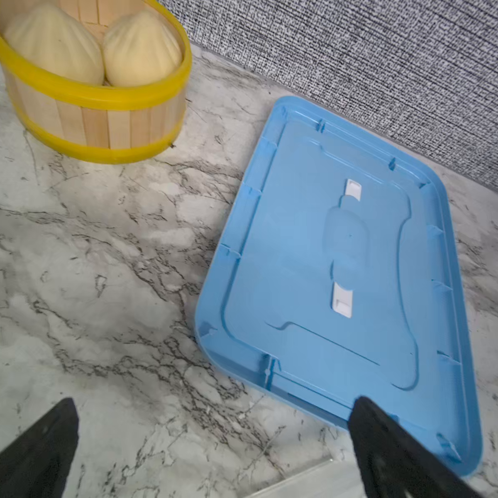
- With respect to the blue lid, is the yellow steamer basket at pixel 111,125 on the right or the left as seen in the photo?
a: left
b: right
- a
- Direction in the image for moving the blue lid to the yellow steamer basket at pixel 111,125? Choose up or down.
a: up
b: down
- a
